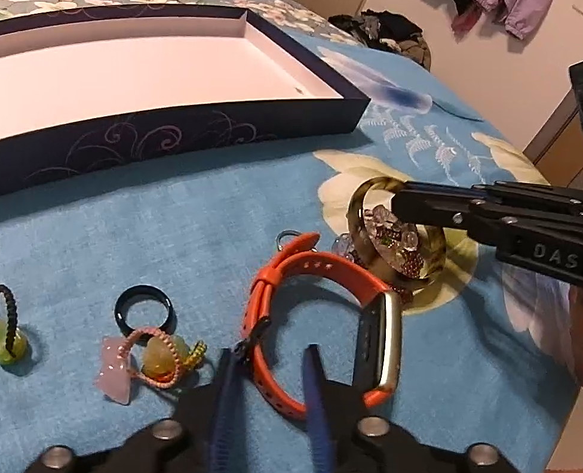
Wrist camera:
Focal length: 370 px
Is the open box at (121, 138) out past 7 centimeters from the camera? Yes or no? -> yes
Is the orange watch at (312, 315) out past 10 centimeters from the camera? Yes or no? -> yes
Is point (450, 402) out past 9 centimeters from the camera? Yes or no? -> yes
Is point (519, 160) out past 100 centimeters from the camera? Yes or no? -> no
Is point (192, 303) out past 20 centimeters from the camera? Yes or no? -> no
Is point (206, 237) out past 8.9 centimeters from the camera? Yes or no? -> yes
